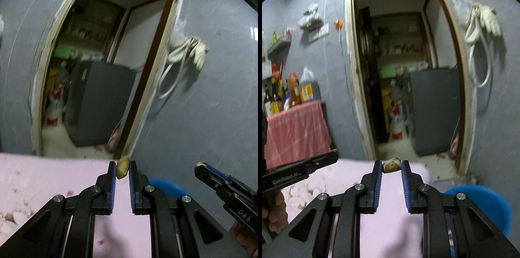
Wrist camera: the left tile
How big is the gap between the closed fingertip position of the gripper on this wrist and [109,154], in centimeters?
114.7

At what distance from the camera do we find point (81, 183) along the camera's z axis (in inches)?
9.64

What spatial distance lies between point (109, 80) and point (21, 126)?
2.616 ft

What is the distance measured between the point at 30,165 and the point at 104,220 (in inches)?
8.69

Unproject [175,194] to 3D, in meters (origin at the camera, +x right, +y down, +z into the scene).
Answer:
(0.219, 0.296, 0.468)

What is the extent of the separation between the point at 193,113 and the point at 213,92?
0.657 ft

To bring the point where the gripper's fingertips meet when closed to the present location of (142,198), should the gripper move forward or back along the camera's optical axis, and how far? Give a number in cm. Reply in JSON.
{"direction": "back", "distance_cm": 5.7}

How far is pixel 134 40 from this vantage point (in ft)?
4.061

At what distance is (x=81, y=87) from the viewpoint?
96.8 centimetres

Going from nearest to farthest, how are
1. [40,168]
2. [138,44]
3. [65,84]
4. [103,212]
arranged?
[103,212] → [40,168] → [138,44] → [65,84]

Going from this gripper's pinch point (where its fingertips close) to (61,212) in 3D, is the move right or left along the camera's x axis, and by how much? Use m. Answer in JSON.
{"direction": "left", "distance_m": 0.032}

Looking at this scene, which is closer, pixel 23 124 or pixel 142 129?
pixel 23 124

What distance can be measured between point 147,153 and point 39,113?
0.860 m

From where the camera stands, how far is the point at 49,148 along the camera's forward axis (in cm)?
98.1

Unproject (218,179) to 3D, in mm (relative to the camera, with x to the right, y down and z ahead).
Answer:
(115, 61, 113)

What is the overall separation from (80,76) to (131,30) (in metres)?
1.039

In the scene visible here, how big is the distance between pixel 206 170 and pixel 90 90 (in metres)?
0.990

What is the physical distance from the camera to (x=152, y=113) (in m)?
0.945

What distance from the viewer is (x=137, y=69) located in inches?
46.79

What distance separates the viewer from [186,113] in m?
0.757

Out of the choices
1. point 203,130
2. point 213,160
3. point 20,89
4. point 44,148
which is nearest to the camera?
point 20,89

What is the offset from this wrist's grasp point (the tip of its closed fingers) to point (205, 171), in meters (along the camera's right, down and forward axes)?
(0.109, 0.014, 0.001)

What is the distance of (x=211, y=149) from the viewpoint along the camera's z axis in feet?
2.002

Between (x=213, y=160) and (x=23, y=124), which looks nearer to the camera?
(x=23, y=124)

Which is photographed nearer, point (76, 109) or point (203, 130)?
point (203, 130)

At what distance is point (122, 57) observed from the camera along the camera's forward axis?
1.426 meters

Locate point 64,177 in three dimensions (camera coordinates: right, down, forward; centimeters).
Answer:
(-15.1, 11.4, 24.3)
